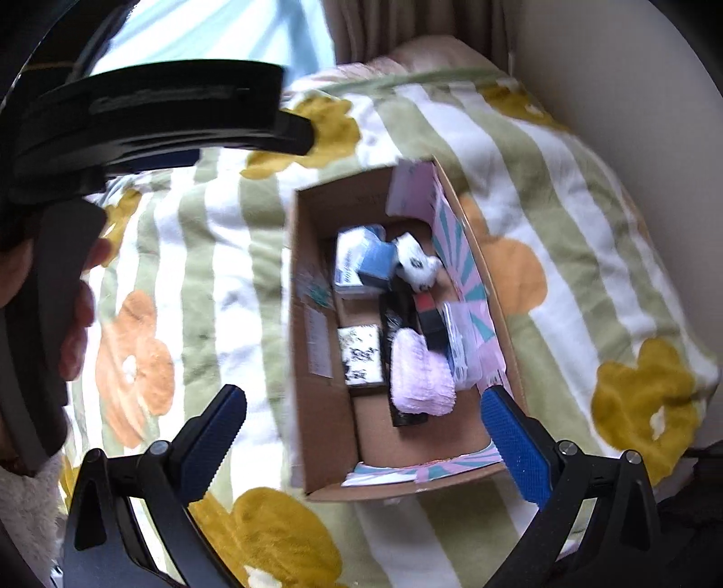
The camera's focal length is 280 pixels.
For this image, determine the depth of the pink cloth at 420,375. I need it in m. 0.222 m.
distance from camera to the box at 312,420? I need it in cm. I'd estimate 20.7 cm.
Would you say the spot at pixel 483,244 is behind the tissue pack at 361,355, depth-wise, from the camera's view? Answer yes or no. Yes
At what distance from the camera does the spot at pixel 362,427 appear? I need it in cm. The spot at pixel 362,427 sits about 27.0 cm away.
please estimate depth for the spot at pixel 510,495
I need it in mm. It's roughly 203 mm from the lens.
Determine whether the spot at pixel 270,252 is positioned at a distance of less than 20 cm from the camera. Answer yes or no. No
